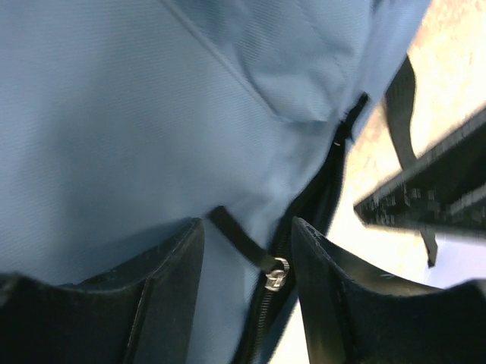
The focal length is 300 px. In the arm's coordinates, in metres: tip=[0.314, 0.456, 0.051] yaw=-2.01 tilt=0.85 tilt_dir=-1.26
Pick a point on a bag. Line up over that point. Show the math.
Bag: pixel (153, 114)
Going straight down, the gripper lands at: (239, 218)
Gap right in the image ≈ -0.039 m
Gap up in the image ≈ 0.055 m
Image right, in the arm's axes = (cos(yaw), sin(yaw)) = (cos(-2.01), sin(-2.01)) = (-0.425, -0.905)
Image up, in the arm's axes = (-sin(yaw), cos(yaw)) = (0.905, -0.425)
Move = gap right × image right + gap up × image up = -0.039 × (-0.425, -0.905) + 0.055 × (0.905, -0.425) = (0.066, 0.012) m
Target = tip + move = (0.314, 0.456) + (0.066, 0.012) = (0.380, 0.468) m
Distance to move = √(0.066² + 0.012²) = 0.067 m
Lined up before the move (within 0.02 m)? 0.067 ≥ 0.02, so no
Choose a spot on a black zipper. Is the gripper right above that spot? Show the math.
Black zipper: pixel (316, 204)
Going straight down, the gripper lands at: (239, 218)
Gap right in the image ≈ 0.050 m
Gap up in the image ≈ -0.002 m
Image right, in the arm's axes = (cos(yaw), sin(yaw)) = (cos(-2.01), sin(-2.01)) = (-0.425, -0.905)
Image up, in the arm's axes = (-sin(yaw), cos(yaw)) = (0.905, -0.425)
Move = gap right × image right + gap up × image up = 0.050 × (-0.425, -0.905) + (-0.002) × (0.905, -0.425) = (-0.023, -0.044) m
Target = tip + move = (0.314, 0.456) + (-0.023, -0.044) = (0.291, 0.412) m
Distance to move = √((-0.023)² + (-0.044)²) = 0.050 m
Lined up (within 0.02 m)? 0.050 ≥ 0.02, so no
